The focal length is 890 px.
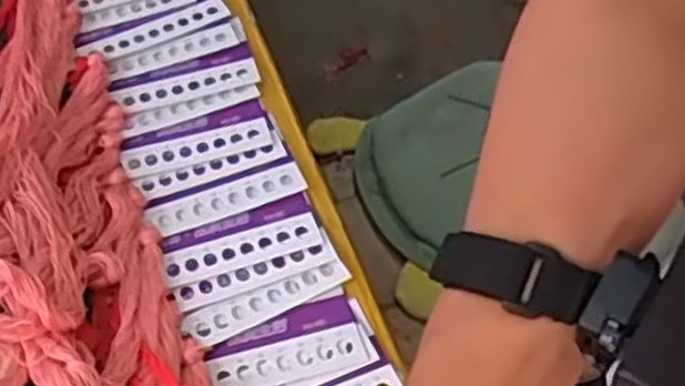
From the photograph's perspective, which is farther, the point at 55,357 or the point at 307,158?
the point at 307,158

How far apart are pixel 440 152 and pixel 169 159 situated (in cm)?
38.3

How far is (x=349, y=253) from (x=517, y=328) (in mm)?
289

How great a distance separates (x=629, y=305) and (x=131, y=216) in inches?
15.71

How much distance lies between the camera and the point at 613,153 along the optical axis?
1.164 feet

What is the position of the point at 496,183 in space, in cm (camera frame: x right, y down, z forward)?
(6.0, -0.3, 36.1)

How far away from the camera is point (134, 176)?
66.5 centimetres

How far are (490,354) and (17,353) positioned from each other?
0.33 metres

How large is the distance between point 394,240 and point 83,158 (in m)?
0.37

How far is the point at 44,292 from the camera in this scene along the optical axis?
54.9 cm

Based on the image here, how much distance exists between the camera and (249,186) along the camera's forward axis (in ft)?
2.16

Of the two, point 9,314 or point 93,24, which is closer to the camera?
point 9,314

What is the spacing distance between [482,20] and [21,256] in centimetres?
132.0

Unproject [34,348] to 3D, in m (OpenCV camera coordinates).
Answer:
(-0.192, 0.097, 0.536)

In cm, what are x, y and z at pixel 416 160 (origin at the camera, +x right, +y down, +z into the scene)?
(7.8, -3.5, 98.0)

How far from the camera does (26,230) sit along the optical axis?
585mm

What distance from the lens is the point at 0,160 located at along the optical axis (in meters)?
0.62

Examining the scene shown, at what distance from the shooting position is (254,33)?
76.4 centimetres

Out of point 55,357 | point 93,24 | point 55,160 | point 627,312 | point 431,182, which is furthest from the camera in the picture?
point 431,182

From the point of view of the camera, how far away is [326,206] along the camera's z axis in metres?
0.66

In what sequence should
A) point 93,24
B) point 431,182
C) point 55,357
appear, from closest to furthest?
point 55,357 < point 93,24 < point 431,182

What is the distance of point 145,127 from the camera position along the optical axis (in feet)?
2.30

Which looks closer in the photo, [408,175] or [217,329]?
[217,329]
